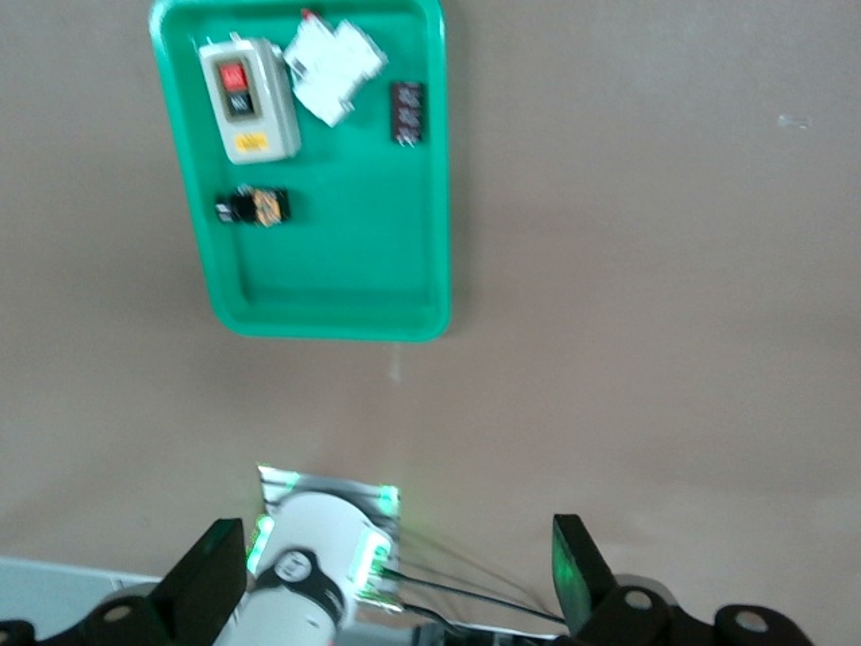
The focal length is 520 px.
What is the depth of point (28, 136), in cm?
54.5
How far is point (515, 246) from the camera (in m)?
0.529
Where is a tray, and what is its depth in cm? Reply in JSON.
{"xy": [357, 268], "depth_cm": 56.2}
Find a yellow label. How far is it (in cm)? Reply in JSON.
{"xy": [249, 141], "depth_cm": 46.7}
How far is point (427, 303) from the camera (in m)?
0.563
